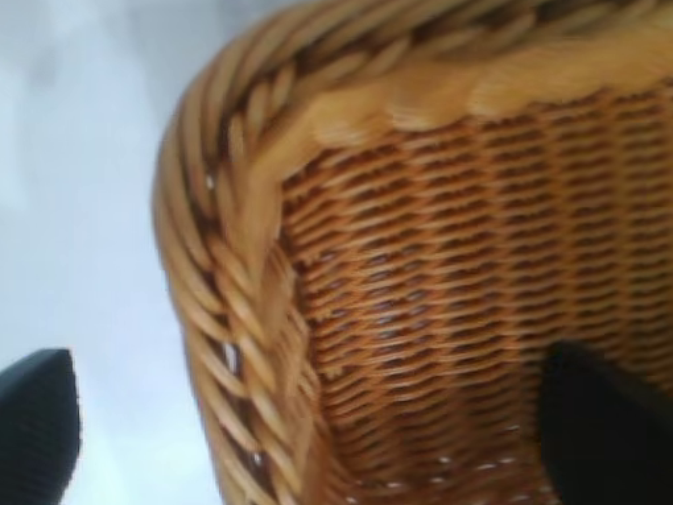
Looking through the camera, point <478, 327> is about 22 cm away.
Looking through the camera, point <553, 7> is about 13 cm away.
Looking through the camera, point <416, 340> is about 22 cm away.
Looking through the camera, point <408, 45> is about 12 cm away.
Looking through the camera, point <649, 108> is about 22 cm away.
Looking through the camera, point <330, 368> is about 21 cm away.
